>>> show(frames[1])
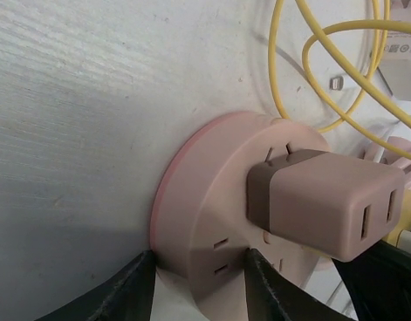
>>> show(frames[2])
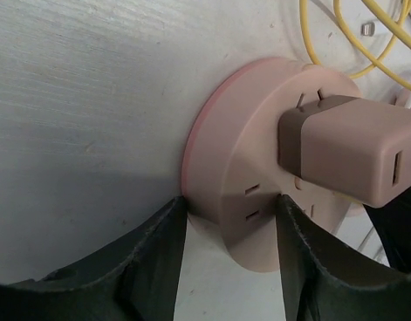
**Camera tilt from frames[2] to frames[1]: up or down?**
up

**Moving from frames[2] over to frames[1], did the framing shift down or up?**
up

